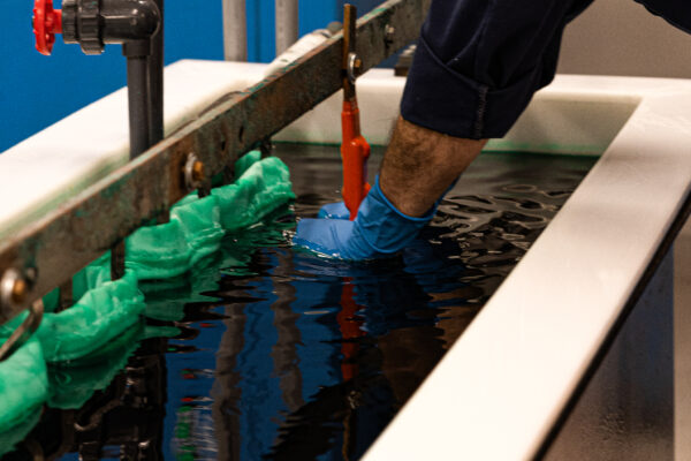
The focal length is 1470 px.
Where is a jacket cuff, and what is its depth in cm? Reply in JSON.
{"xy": [462, 99], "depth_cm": 165.4}
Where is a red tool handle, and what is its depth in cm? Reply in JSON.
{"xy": [354, 159], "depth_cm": 197.7}
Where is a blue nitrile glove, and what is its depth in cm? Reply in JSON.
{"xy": [363, 231], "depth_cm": 190.5}
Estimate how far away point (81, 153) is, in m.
1.875
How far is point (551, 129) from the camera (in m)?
2.341
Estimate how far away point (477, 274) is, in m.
1.799
